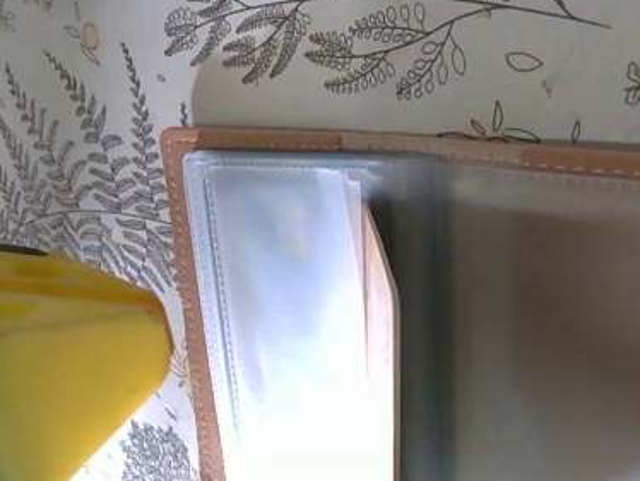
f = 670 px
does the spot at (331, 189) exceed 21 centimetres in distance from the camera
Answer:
Nope.
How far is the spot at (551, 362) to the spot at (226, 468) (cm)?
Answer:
About 11.1 centimetres apart.
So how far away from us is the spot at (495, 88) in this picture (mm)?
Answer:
It's 113 millimetres away.
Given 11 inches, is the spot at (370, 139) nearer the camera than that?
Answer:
Yep.
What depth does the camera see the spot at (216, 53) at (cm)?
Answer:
Approximately 16.0 centimetres.
